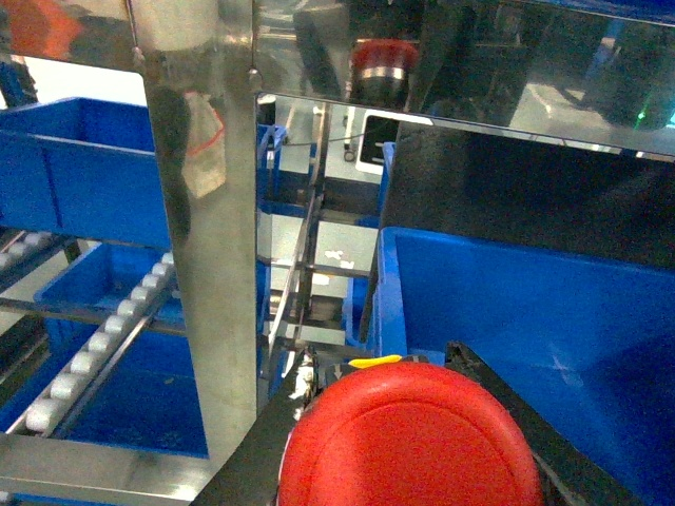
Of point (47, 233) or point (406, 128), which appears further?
point (47, 233)

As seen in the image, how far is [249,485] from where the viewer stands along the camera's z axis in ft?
0.197

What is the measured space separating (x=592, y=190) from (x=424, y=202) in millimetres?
176

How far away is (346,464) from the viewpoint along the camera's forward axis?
0.202ft

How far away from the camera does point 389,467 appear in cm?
6.2

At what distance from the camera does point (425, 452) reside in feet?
0.204

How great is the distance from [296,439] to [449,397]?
29 millimetres

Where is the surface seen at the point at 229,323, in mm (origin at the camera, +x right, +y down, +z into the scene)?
(-58, 29, 210)

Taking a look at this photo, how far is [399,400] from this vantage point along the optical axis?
6.5 cm

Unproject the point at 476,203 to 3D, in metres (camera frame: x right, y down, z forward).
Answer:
(0.140, -0.065, 0.462)

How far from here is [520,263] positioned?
1.557 feet

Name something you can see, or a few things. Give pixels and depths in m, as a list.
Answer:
- red button (409, 439): 0.063 m

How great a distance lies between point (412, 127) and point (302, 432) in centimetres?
40.2

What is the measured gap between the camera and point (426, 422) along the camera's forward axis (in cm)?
6.4

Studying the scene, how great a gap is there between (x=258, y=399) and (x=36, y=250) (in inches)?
26.08

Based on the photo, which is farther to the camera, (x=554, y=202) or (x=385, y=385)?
(x=554, y=202)

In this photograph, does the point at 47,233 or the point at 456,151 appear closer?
the point at 456,151

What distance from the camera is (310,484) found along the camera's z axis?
0.070 m
